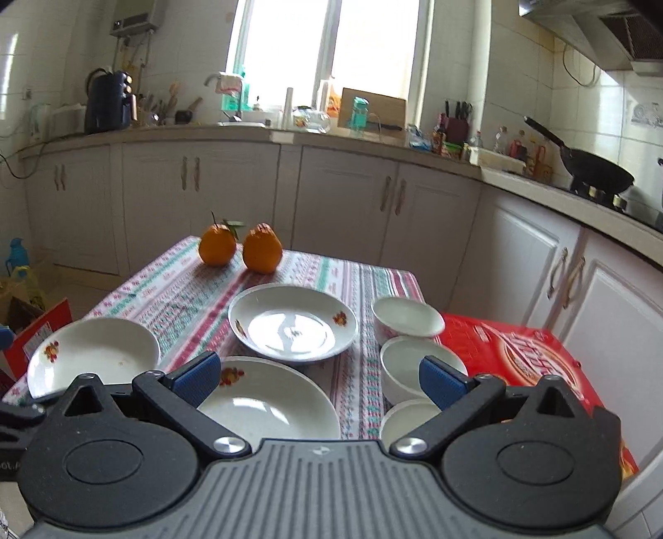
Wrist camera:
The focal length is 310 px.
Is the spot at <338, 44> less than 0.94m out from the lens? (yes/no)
No.
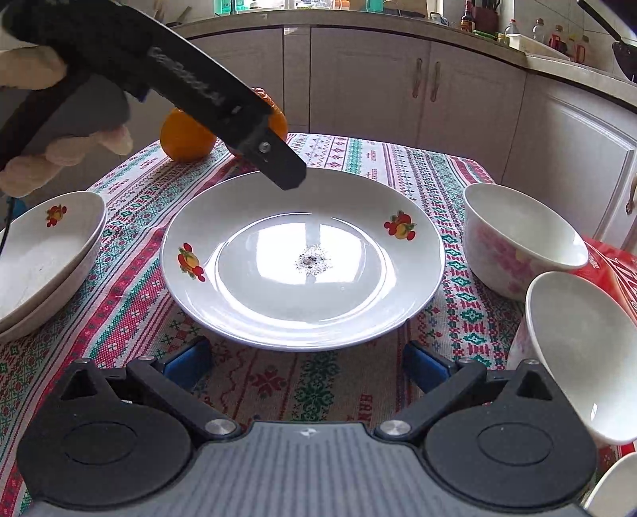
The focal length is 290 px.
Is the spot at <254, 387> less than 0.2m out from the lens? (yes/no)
Yes.
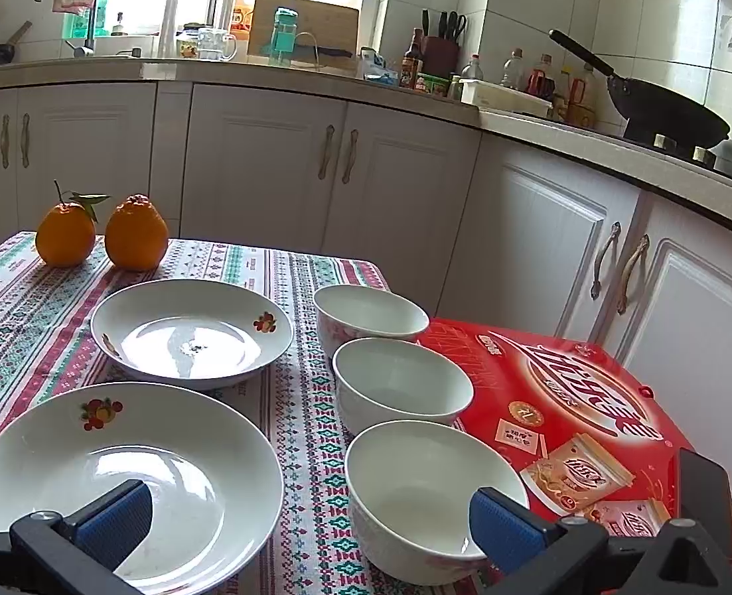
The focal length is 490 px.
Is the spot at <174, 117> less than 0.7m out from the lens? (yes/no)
No.
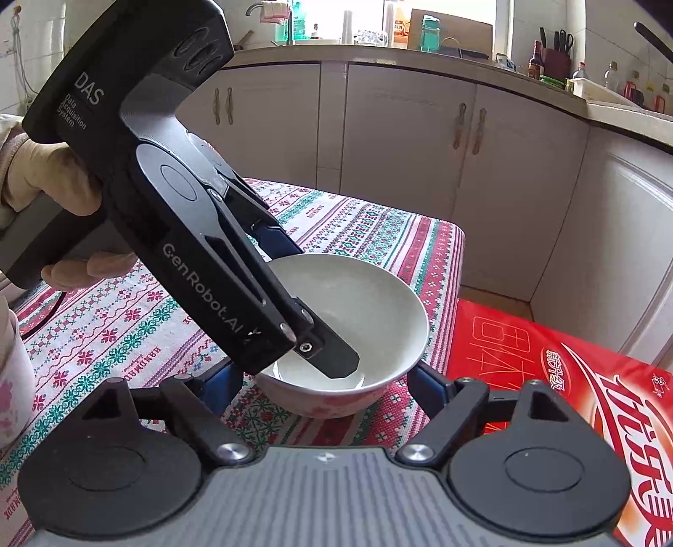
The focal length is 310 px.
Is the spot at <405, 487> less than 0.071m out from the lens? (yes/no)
Yes.
